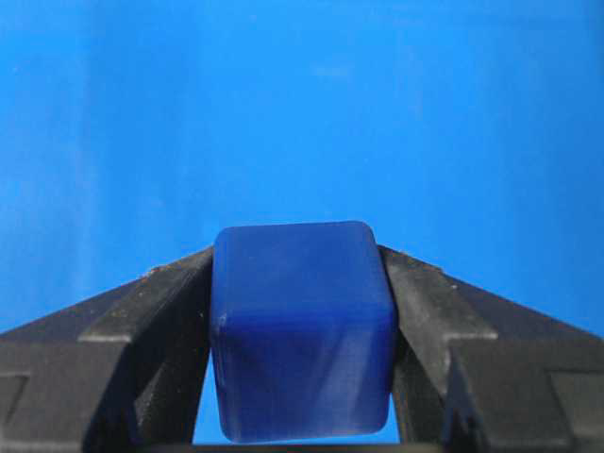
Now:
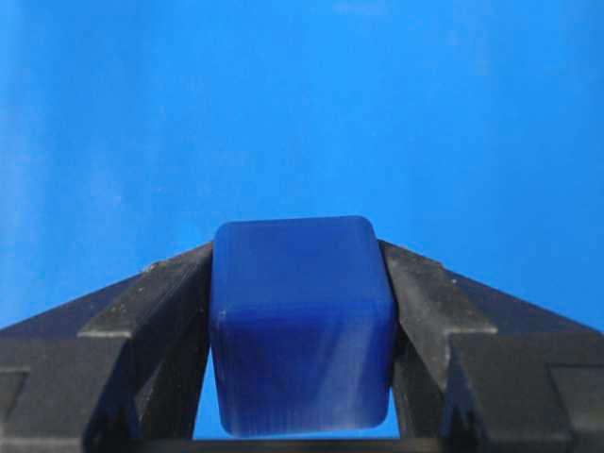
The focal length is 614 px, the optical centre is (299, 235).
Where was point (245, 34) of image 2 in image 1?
[235, 53]
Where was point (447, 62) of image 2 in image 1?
[384, 72]
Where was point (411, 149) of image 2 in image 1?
[358, 134]
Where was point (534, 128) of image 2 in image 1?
[447, 118]
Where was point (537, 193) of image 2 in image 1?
[449, 164]
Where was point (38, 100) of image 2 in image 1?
[84, 103]
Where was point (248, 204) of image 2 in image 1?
[239, 174]
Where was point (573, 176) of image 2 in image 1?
[475, 152]
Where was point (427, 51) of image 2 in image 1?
[369, 64]
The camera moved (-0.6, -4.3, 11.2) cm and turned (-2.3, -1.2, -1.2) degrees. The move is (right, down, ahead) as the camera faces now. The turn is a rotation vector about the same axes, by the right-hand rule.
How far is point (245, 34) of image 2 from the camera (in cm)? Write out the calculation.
Same point in image 1: (235, 53)
Lens distortion: small
Without the rotation = (235, 53) rotated by (2.3, 1.2, 1.2) degrees = (251, 25)
Shift in y = 25 - 34 = -9 px, too small to triangulate
Depth ≈ 32.4 cm
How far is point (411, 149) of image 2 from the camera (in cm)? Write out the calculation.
Same point in image 1: (358, 134)
Lens distortion: small
Without the rotation = (358, 134) rotated by (2.3, 1.2, 1.2) degrees = (374, 110)
Shift in y = 110 - 149 = -39 px
Pixels from centre = 110 - 235 = -125 px
Depth = (focal length * move down - pixels from centre * move ahead) / shift = (614 * (-4.3) - (-125) * 11.2) / (-39) = (-2640.2 - (-1400)) / (-39) = -1240.2 / (-39) = 31.8 cm
